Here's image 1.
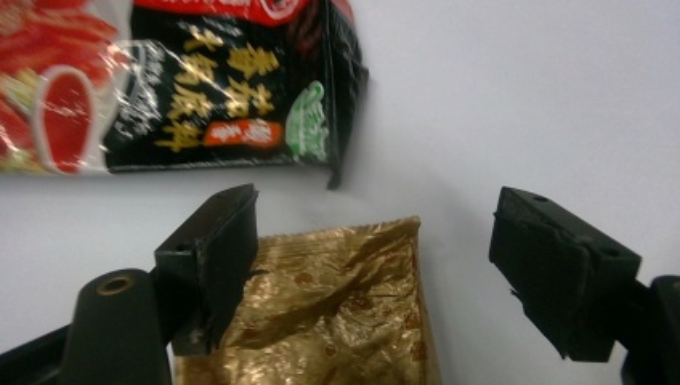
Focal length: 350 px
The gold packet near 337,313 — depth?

0.119 m

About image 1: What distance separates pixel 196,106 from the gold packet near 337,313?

0.112 m

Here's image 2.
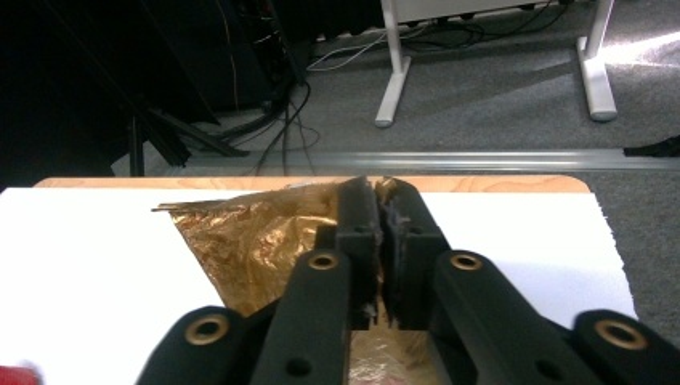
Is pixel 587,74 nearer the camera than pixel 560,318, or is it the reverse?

pixel 560,318

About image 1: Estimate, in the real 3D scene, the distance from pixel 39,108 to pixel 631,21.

0.315 m

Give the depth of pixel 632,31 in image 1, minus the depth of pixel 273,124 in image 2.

-1.445 m

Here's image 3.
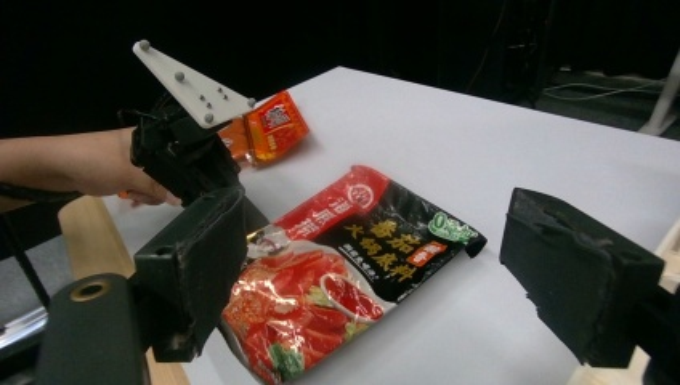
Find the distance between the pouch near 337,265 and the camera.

0.276 m

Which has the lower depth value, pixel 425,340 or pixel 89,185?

pixel 425,340

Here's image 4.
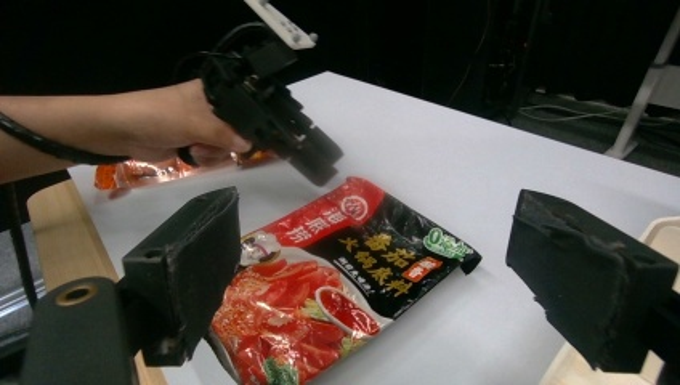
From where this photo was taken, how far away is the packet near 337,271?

0.275 m

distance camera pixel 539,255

0.081 m

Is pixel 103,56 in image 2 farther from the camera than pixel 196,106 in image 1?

yes

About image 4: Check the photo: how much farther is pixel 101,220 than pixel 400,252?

0.096 m

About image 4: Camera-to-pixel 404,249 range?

0.293 m

